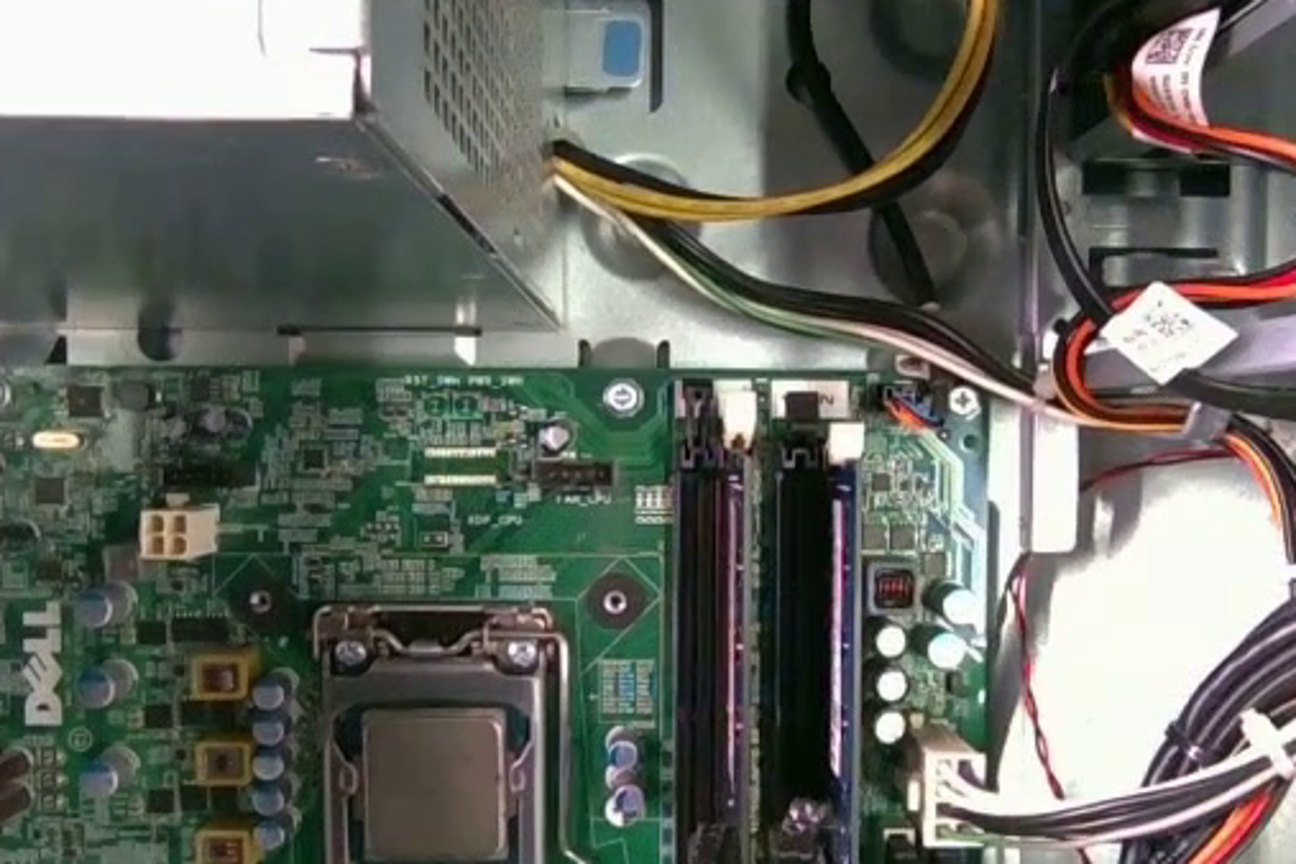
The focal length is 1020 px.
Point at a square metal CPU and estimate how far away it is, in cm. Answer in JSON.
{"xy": [433, 760], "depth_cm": 20.9}
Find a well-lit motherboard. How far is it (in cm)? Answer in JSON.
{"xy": [297, 683], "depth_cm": 21.4}
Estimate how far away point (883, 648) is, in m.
0.21
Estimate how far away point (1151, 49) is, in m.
0.16
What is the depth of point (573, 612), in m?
0.22
